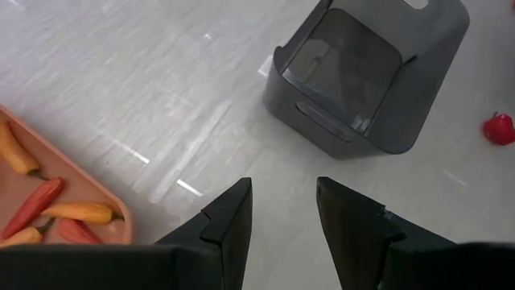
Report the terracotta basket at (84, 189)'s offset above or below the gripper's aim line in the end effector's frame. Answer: Move the gripper 0.057 meters down.
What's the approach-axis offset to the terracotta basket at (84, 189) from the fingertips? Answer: 0.105 meters more.
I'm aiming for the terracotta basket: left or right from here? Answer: My answer: left.
